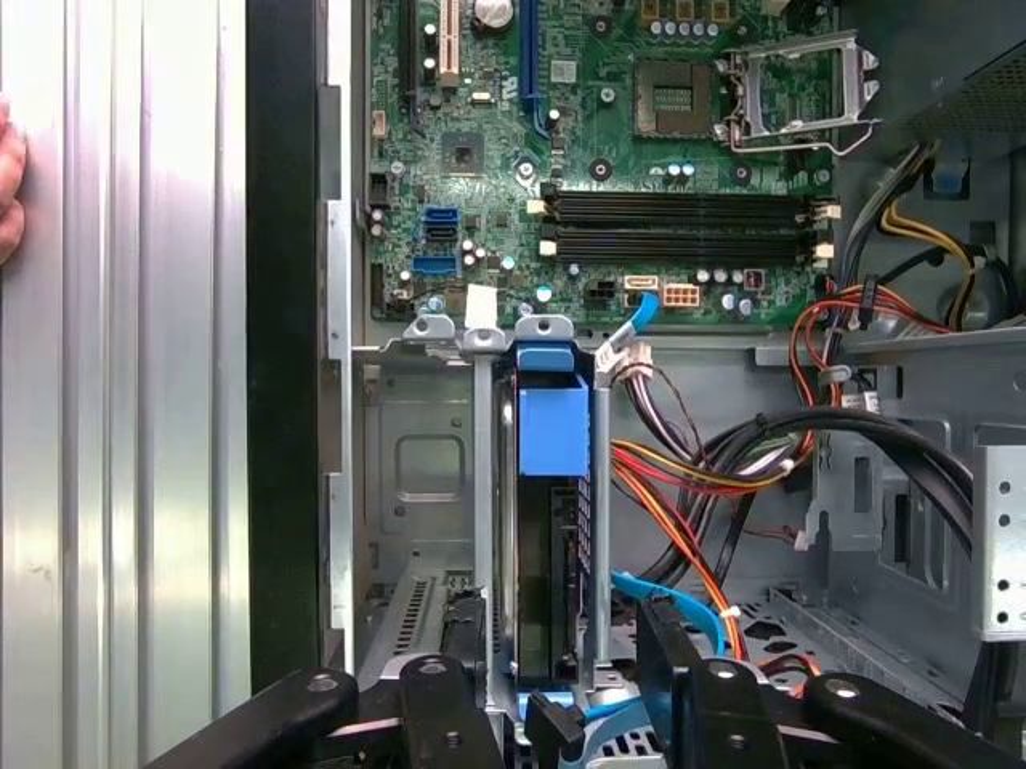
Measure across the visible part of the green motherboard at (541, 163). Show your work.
Actual size ≈ 24.3 cm
Endpoints: (371, 163), (832, 163)
Size in the image = 832 − 371 = 461 px
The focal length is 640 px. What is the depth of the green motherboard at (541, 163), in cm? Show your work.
Depth = focal length × actual size / size in the image = 640 × 24.3 / 461 = 33.7 cm
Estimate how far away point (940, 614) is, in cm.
25.9
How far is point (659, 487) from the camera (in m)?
0.311
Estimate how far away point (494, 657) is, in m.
0.198
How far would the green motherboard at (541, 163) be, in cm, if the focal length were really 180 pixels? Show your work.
Depth = focal length × actual size / size in the image = 180 × 24.3 / 461 = 9.5 cm
